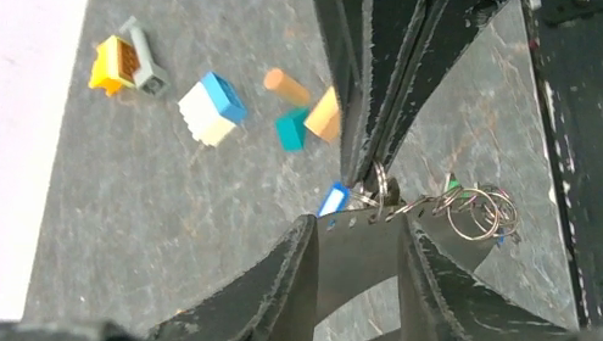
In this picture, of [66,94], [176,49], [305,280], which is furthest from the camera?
[66,94]

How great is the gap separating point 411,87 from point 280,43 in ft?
1.613

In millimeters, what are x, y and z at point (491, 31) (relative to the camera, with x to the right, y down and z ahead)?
(178, -130, 472)

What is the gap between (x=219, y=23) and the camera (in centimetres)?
71.0

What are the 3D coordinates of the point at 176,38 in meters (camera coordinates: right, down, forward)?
(-0.173, -0.186, 0.758)

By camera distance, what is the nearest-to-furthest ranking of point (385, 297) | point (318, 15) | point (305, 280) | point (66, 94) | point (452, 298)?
point (452, 298), point (305, 280), point (318, 15), point (385, 297), point (66, 94)

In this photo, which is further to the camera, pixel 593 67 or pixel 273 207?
pixel 273 207

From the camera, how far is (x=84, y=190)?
0.767m

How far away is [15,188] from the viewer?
0.813 metres

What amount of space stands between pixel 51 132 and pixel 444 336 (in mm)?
898

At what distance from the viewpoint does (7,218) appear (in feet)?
2.614

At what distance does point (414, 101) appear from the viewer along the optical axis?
6.44 inches

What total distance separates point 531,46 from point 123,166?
535 mm

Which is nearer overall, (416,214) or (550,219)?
(416,214)

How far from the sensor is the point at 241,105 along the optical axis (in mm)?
629

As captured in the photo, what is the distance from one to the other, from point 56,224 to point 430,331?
2.592 feet

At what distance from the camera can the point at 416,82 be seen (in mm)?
159

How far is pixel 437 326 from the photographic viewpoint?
0.242ft

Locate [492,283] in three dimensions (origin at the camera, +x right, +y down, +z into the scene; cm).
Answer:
(15.2, 9.0, 40.5)

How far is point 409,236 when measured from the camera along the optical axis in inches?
4.81

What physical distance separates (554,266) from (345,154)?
271mm

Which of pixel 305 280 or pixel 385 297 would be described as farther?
pixel 385 297

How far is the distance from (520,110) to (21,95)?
737 mm
